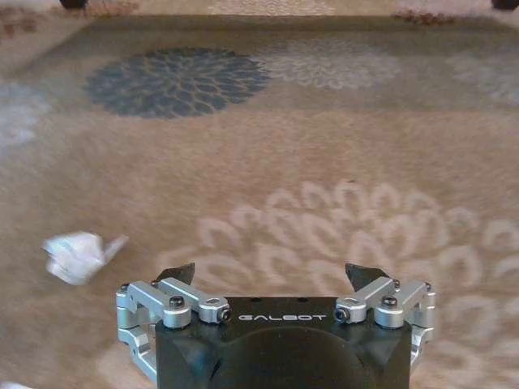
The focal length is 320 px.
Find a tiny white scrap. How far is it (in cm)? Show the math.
Pixel: (77, 255)
Edge pixels: (85, 232), (85, 282)
Apparent span = 282 - 232 = 50 px
Real span: about 4.8 cm
Depth = focal length * real span / apparent span = 320 * 4.8 / 50 = 30.7 cm
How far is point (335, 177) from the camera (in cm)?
42.1
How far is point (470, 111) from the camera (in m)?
0.563
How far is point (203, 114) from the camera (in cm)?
55.1
